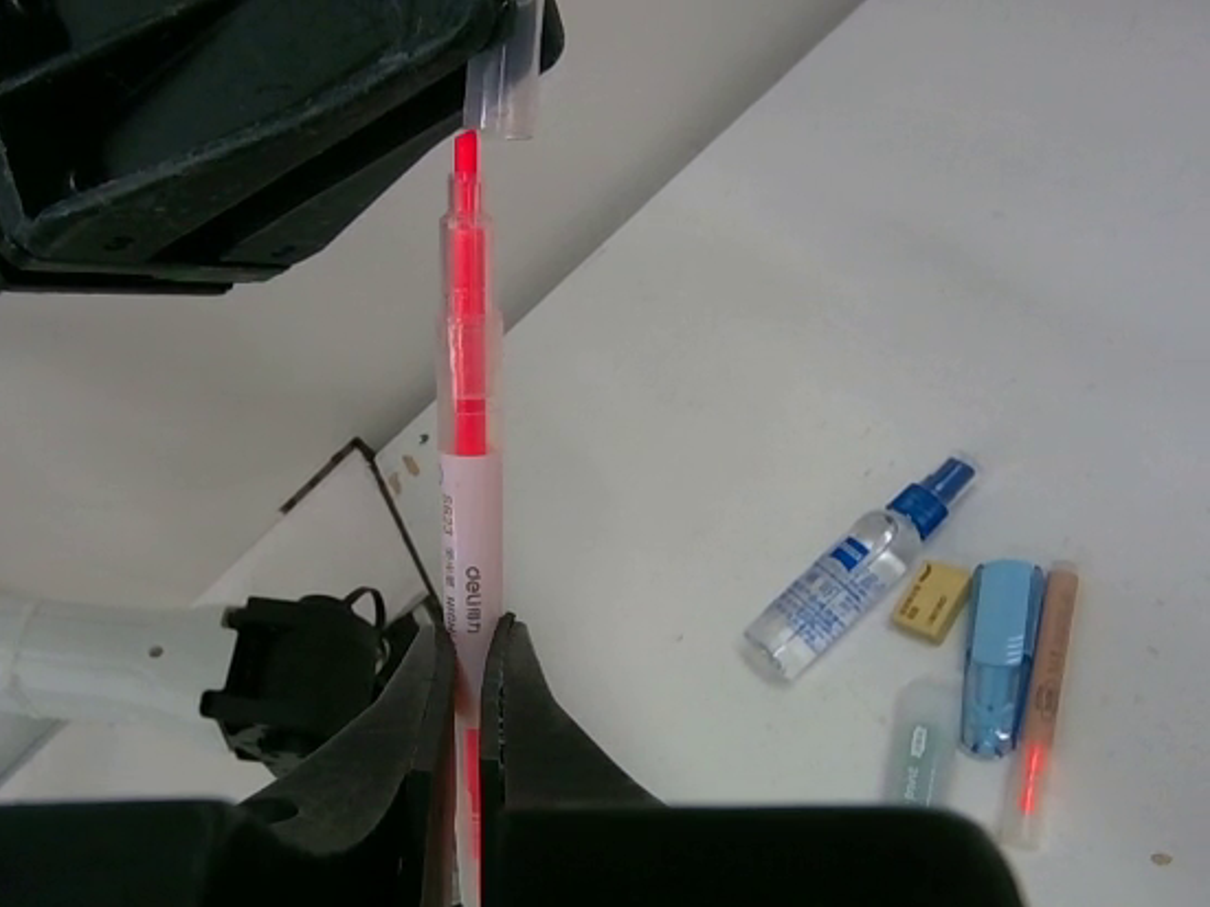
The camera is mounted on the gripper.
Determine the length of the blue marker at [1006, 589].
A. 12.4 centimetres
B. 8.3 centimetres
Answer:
B.
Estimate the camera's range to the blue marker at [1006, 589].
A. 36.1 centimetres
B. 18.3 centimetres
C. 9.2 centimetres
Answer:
A.
